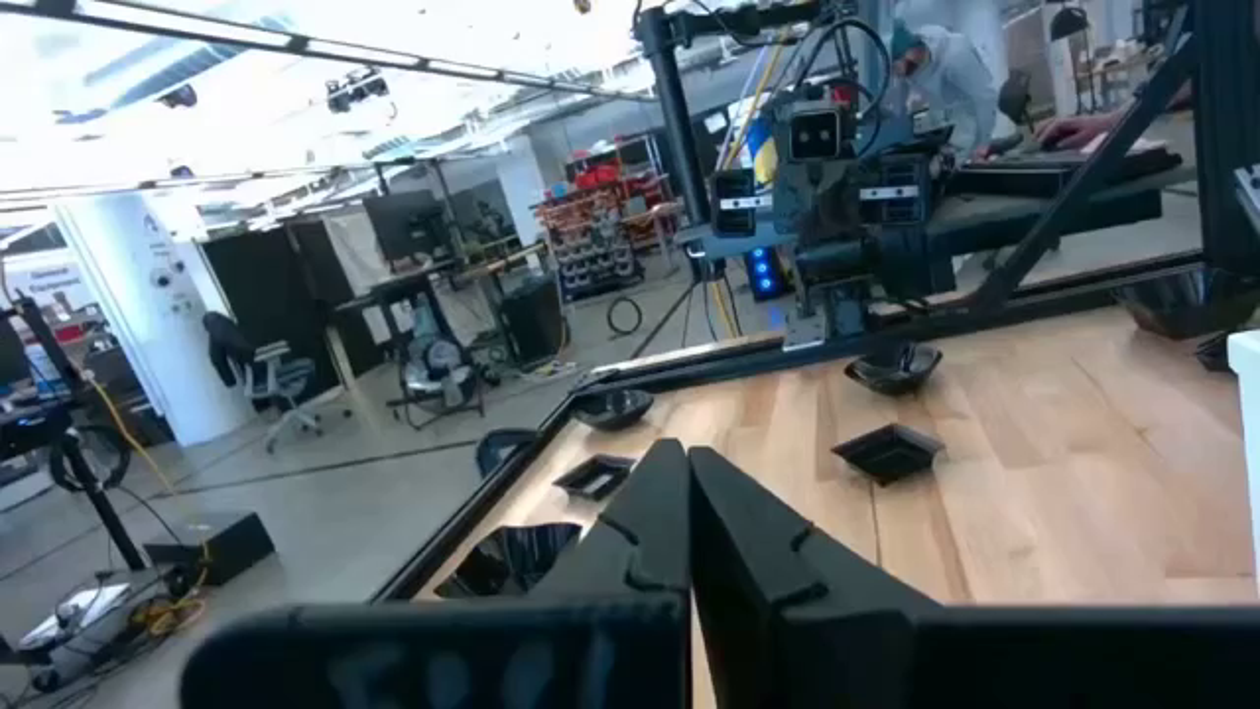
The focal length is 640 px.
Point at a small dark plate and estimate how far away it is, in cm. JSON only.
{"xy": [601, 473], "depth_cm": 54.9}
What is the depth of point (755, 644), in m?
0.068
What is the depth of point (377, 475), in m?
3.420
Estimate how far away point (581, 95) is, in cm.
485.5
